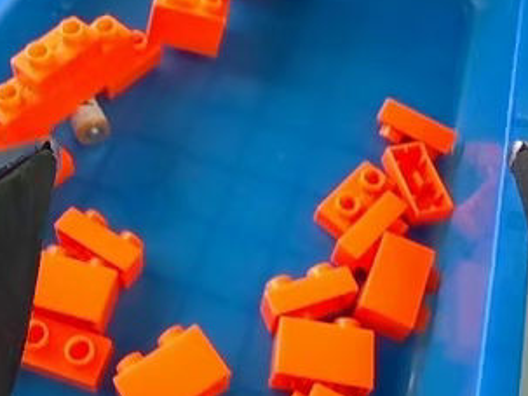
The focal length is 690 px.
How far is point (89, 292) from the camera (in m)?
0.209
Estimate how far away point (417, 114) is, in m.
0.262
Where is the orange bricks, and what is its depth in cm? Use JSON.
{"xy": [326, 355], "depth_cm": 20.1}
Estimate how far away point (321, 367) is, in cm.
19.9
